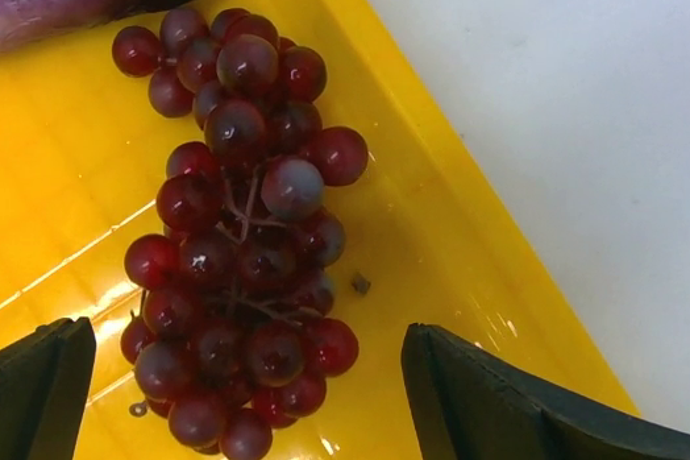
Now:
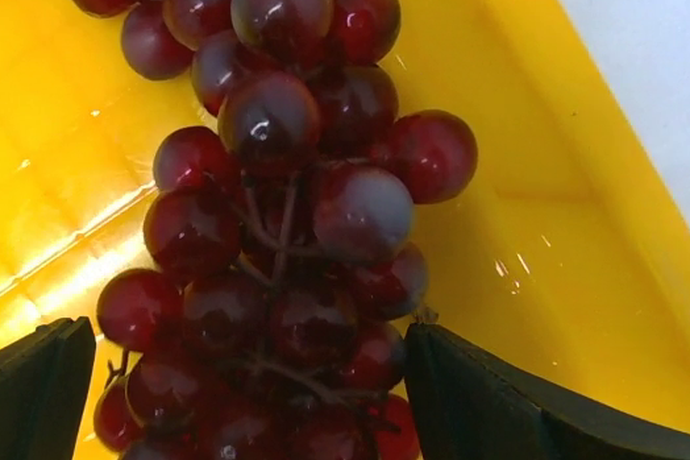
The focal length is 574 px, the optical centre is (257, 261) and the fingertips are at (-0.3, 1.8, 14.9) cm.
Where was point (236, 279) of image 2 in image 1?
[216, 236]
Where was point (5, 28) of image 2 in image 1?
[68, 86]
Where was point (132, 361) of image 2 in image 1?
[147, 294]
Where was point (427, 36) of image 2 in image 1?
[349, 94]
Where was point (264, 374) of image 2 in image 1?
[236, 306]
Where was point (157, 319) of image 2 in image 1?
[162, 262]
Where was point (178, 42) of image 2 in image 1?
[186, 89]
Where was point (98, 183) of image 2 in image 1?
[128, 192]
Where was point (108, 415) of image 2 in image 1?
[129, 336]
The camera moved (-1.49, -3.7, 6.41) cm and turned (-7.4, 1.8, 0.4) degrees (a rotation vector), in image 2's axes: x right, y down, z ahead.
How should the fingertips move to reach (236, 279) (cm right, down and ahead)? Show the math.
Match in image 1: (216, 236)
Lens distortion: small
Without the rotation = (216, 236) rotated by (7.4, -1.8, -0.4) degrees = (197, 161)
Parallax in y = 161 - 279 = -118 px
Pixels from centre = 161 - 261 = -100 px
Depth = (focal length · move down - pixels from centre · move ahead) / parallax = (574 · (-3.7) - (-100) · 6.41) / (-118) = (-2123.8 - (-641)) / (-118) = -1482.8 / (-118) = 12.6 cm
Right of the camera = (x - centre x) · depth / focal length = (236 - 257) · 12.6 / 574 = -0.5 cm
Down from the camera = (y - centre y) · depth / focal length = (279 - 261) · 12.6 / 574 = 0.4 cm
From the fingertips = (right, down, depth) - fingertips = (-0.5, 0.4, 12.6) - (-0.3, 1.8, 14.9) = (-0.2, -1.4, -2.3) cm
Would closing now pinch that exact spot? no
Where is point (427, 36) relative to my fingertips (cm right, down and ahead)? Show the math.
Match in image 1: (349, 94)
Lens distortion: small
Without the rotation = (349, 94) rotated by (7.4, -1.8, -0.4) degrees = (333, 10)
Parallax in x = 333 - 427 = -94 px
Pixels from centre = 333 - 257 = 76 px
Depth = (focal length · move right - pixels from centre · move ahead) / parallax = (574 · (-1.49) - 76 · 6.41) / (-94) = (-855.26 - 487.16) / (-94) = -1342.42 / (-94) = 14.3 cm
Right of the camera = (x - centre x) · depth / focal length = (427 - 257) · 14.3 / 574 = 4.2 cm
Down from the camera = (y - centre y) · depth / focal length = (36 - 261) · 14.3 / 574 = -5.6 cm
From the fingertips = (right, down, depth) - fingertips = (4.2, -5.6, 14.3) - (-0.3, 1.8, 14.9) = (4.5, -7.4, -0.6) cm
Would closing now pinch that exact spot? no
